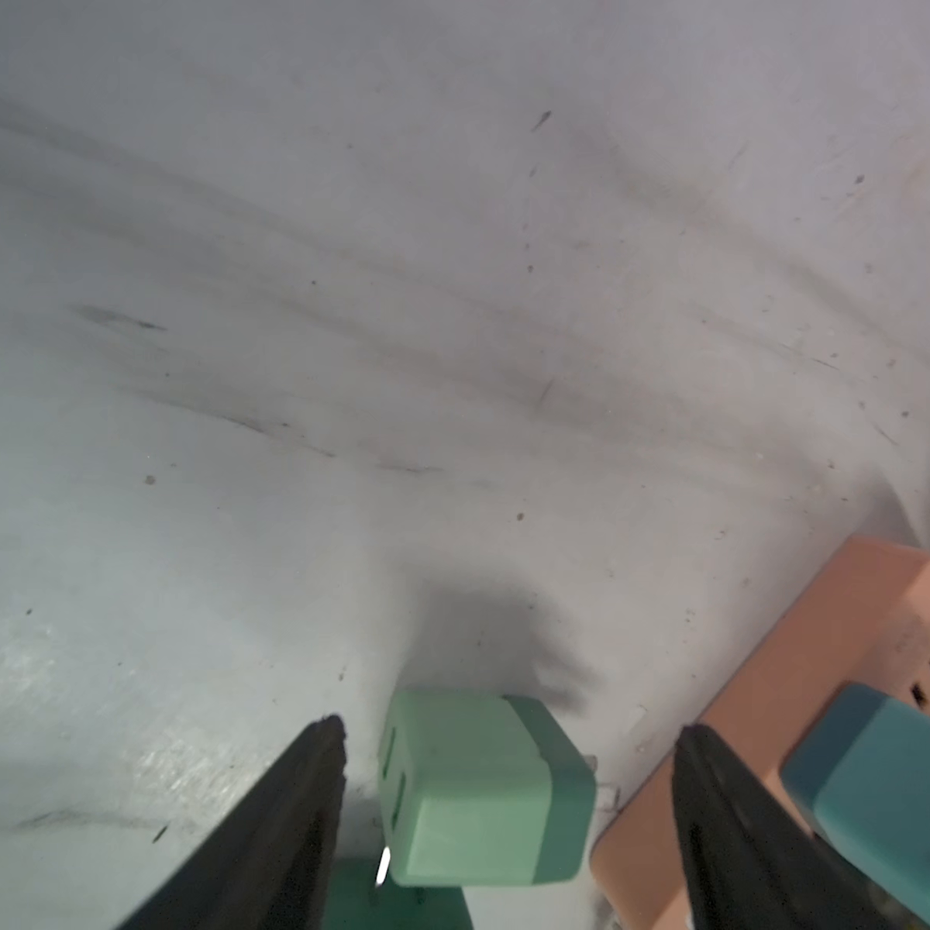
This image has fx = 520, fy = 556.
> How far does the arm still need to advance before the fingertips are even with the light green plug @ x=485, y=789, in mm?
about 10 millimetres
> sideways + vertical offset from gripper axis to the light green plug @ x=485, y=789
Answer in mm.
left 7 millimetres, down 26 millimetres
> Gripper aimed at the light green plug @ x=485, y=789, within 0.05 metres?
yep
